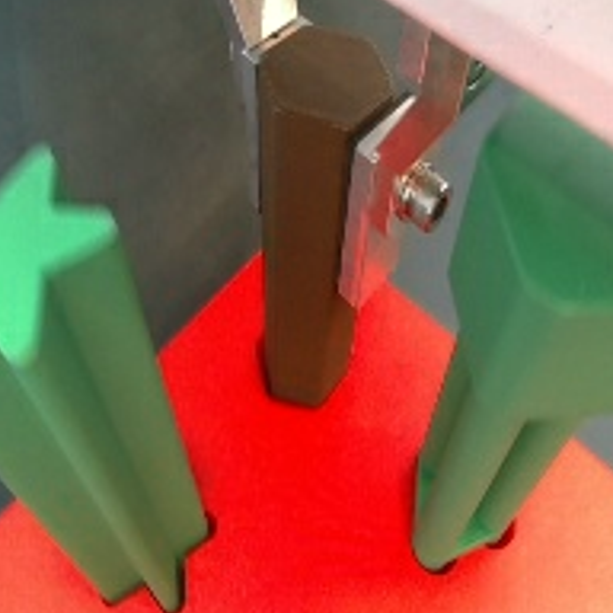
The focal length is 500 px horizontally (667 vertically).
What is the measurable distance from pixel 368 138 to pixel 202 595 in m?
0.109

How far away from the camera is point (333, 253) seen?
0.140 m

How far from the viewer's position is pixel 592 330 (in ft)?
0.251

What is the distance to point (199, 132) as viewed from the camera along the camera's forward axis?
233 millimetres

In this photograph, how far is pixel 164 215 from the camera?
0.224 meters

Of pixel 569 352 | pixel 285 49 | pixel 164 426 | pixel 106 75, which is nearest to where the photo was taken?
pixel 569 352

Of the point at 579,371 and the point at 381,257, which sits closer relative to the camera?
the point at 579,371

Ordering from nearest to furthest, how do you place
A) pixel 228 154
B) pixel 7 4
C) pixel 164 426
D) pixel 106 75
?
pixel 164 426 < pixel 7 4 < pixel 106 75 < pixel 228 154

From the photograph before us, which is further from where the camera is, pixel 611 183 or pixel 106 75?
pixel 106 75

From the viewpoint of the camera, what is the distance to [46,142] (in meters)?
0.196

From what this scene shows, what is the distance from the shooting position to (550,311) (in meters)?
0.074

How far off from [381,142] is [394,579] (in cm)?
9.7

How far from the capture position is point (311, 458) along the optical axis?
0.169 meters

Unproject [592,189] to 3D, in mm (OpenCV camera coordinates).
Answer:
(47, -14, 84)

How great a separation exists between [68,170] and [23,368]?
0.499ft

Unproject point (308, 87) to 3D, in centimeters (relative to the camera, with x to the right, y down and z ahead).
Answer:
(0.0, -4.0, 12.4)

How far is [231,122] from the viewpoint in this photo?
0.241 metres

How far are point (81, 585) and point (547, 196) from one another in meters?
0.147

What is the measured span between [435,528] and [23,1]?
20.6cm

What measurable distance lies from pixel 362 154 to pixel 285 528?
0.091 metres

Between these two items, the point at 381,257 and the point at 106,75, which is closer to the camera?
the point at 381,257

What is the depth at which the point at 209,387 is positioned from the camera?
181mm

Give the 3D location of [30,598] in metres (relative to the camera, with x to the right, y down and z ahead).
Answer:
(-0.084, 0.066, 0.145)
